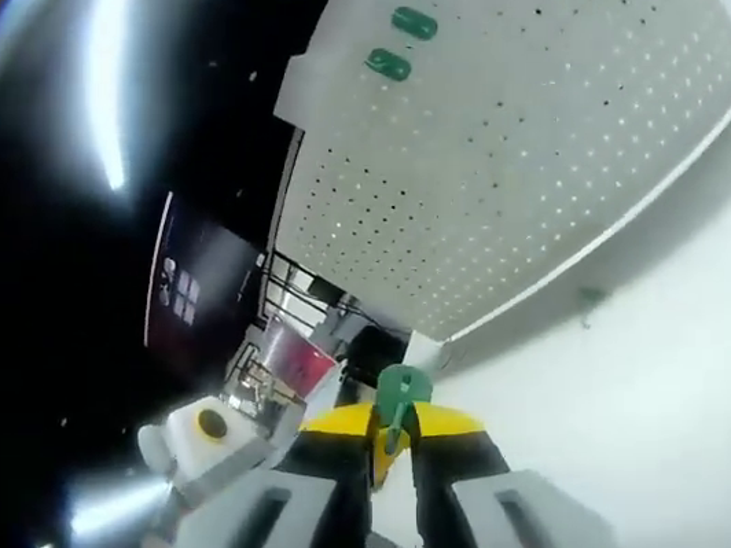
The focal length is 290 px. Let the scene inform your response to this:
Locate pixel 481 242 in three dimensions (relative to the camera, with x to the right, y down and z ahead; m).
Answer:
(0.145, -0.039, 0.342)

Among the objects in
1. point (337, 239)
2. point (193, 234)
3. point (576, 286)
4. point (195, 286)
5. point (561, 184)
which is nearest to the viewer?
point (561, 184)

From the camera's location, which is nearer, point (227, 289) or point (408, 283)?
point (408, 283)

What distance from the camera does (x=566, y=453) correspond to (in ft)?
0.573

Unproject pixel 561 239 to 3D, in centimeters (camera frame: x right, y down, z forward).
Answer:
(23.4, -4.0, 29.0)

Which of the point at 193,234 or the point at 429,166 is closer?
the point at 429,166

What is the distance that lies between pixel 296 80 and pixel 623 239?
10.706ft

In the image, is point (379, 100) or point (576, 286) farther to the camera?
point (576, 286)

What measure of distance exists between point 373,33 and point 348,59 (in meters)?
0.039

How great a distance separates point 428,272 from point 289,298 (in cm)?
593.7

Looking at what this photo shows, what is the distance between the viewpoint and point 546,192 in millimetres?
261

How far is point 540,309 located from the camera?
1.080 ft

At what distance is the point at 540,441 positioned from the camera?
0.699 ft

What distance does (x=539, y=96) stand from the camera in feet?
0.639

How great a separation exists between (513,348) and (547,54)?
350 mm

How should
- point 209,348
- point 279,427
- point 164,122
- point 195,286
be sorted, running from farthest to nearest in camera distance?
point 279,427 > point 164,122 > point 209,348 > point 195,286

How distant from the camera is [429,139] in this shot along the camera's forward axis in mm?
274

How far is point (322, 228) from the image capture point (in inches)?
16.96

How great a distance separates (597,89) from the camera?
0.160 metres

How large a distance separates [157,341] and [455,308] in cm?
98.5

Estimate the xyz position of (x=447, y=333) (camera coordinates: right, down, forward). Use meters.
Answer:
(0.148, 0.109, 0.508)

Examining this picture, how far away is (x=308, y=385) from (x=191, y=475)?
0.811 meters

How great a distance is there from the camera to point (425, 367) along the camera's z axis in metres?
0.570
